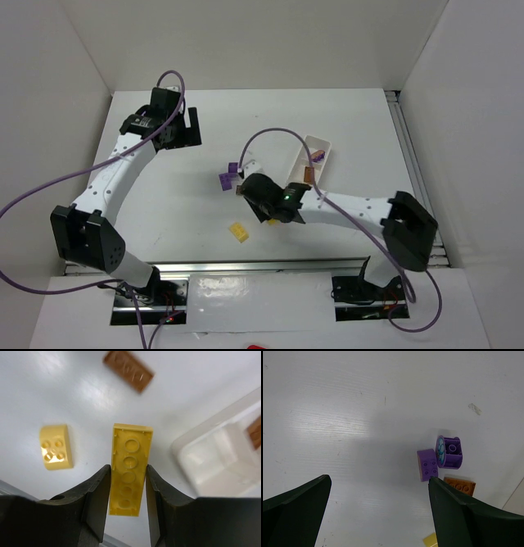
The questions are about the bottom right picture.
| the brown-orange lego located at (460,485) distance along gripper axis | 10.4cm. |
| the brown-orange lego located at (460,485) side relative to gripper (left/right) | Right. |
